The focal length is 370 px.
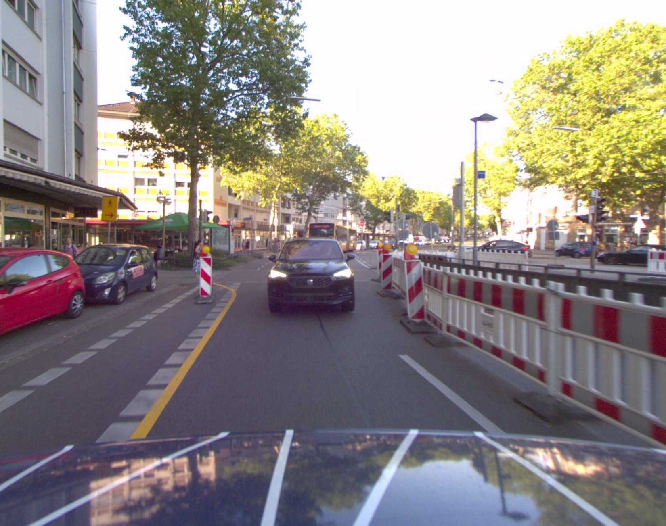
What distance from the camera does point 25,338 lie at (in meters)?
5.95

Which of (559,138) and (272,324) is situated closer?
(272,324)

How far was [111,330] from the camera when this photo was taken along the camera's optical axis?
6866 mm

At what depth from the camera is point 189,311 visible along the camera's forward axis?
28.8 feet

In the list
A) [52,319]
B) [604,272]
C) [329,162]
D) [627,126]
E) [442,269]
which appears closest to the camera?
[52,319]

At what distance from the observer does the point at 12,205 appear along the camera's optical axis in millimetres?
12038

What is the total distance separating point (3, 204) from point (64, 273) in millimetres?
8293

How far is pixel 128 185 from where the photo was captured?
117ft

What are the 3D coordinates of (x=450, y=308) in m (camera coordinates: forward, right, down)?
(5.38, 1.57, 0.62)

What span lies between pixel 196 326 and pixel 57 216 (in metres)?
17.1

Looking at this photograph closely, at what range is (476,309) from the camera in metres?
4.67

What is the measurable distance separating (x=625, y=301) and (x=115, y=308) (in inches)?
385

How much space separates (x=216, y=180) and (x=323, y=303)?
1424 inches

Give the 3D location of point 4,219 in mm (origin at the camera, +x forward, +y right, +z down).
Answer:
(11598, -11689, -1533)

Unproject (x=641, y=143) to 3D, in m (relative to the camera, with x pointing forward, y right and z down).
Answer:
(30.76, 23.12, -9.16)

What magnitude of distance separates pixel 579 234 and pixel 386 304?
51.3m

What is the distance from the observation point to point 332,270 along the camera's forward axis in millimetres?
7963

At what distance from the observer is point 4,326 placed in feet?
16.3

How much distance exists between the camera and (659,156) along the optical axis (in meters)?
31.6

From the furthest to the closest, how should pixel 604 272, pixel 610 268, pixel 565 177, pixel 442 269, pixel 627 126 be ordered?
1. pixel 565 177
2. pixel 627 126
3. pixel 610 268
4. pixel 604 272
5. pixel 442 269

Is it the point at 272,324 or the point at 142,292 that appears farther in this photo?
the point at 142,292

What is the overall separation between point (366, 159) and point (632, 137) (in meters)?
26.3

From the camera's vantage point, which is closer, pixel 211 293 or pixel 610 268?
pixel 211 293
